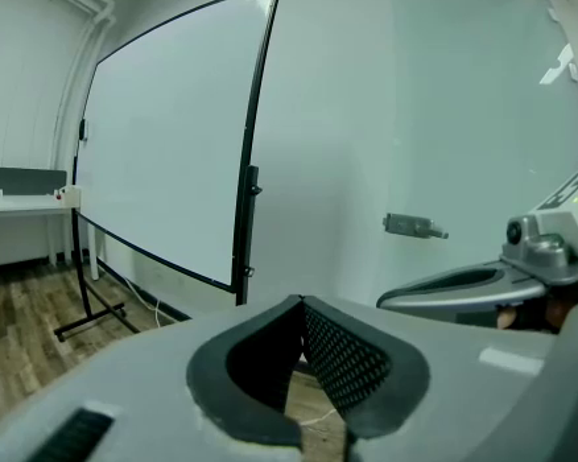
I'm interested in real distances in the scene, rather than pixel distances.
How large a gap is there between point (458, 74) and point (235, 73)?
0.94m

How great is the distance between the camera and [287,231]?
962mm

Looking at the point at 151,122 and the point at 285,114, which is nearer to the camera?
the point at 151,122

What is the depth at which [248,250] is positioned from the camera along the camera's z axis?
1.623ft

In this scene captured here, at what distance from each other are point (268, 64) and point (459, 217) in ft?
3.85

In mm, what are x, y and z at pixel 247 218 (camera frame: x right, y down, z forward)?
(-98, -29, 467)

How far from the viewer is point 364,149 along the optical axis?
0.77 m

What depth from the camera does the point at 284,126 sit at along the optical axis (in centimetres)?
87.4

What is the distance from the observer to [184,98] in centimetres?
47.6

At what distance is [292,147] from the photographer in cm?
88.2

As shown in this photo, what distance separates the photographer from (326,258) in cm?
91.2

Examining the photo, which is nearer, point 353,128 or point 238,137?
point 238,137

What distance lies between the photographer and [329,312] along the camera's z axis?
0.09 meters

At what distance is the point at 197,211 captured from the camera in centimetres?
51.4

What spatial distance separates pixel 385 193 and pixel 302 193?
0.37 m

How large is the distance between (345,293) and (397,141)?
0.71 meters

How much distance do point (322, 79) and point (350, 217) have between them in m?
0.66

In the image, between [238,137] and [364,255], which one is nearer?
[238,137]

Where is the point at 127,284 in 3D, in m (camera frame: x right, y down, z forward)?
(-1.426, 0.513, 1.520)

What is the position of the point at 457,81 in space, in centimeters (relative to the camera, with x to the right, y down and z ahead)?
(73.5, -63.0, 54.5)

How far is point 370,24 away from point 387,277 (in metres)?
1.23
